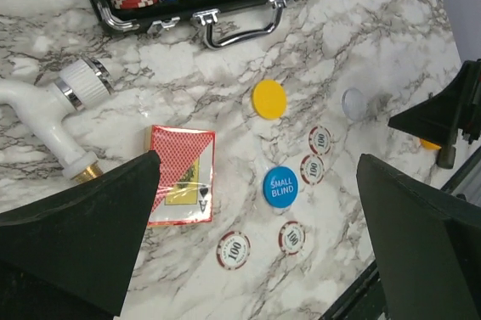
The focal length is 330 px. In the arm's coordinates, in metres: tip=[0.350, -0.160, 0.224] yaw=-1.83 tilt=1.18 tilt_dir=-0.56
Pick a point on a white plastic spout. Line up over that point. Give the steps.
White plastic spout: pixel (83, 84)
Spot straight below the gripper: (137, 177)
Gap right in the picture ≈ -0.057 m
Gap up in the picture ≈ 0.071 m
Picture right, in the arm's axes = (cos(yaw), sin(yaw)) = (cos(-1.83), sin(-1.83)) = (-0.256, -0.967)
Picture up, in the arm's axes = (-sin(yaw), cos(yaw)) = (0.967, -0.256)
Move = gap right × picture right + gap up × picture up = -0.057 × (-0.256, -0.967) + 0.071 × (0.967, -0.256) = (0.083, 0.037) m
Goal = tip + move = (0.350, -0.160) + (0.083, 0.037) = (0.433, -0.123) m
Length of the move = √(0.083² + 0.037²) = 0.091 m
Lined up already (within 0.02 m)? 0.091 ≥ 0.02, so no
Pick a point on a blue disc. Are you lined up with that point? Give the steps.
Blue disc: pixel (280, 180)
Spot straight below the gripper: (137, 177)
Gap right in the picture ≈ 0.166 m
Gap up in the picture ≈ 0.001 m
Picture right, in the arm's axes = (cos(yaw), sin(yaw)) = (cos(-1.83), sin(-1.83)) = (-0.256, -0.967)
Picture up, in the arm's axes = (-sin(yaw), cos(yaw)) = (0.967, -0.256)
Move = gap right × picture right + gap up × picture up = 0.166 × (-0.256, -0.967) + 0.001 × (0.967, -0.256) = (-0.042, -0.161) m
Goal = tip + move = (0.350, -0.160) + (-0.042, -0.161) = (0.308, -0.321) m
Length of the move = √((-0.042)² + (-0.161)²) = 0.166 m
Lined up (within 0.02 m)? 0.166 ≥ 0.02, so no
